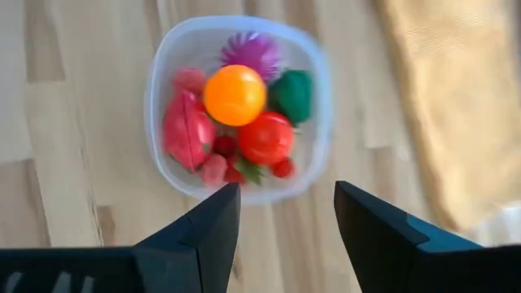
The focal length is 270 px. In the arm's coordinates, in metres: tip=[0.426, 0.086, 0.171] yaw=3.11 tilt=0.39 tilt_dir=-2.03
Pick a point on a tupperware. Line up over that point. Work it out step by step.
Tupperware: pixel (155, 98)
Going straight down, the gripper lands at: (244, 164)
Offset right in the picture: about -0.092 m
Offset up in the picture: about 0.069 m
Picture right, in the arm's axes = (cos(yaw), sin(yaw)) = (cos(3.11), sin(3.11)) = (-1.000, 0.032)
Picture up, in the arm's axes = (-sin(yaw), cos(yaw)) = (-0.032, -1.000)
Move = offset right * picture right + offset up * picture up = -0.092 * (-1.000, 0.032) + 0.069 * (-0.032, -1.000) = (0.090, -0.072) m
New position = tip + move = (0.426, 0.086) + (0.090, -0.072) = (0.516, 0.014) m
Distance to move = sqrt(0.090^2 + (-0.072)^2) = 0.115 m
Lined up before the move (within 0.02 m)? 0.115 >= 0.02, so no
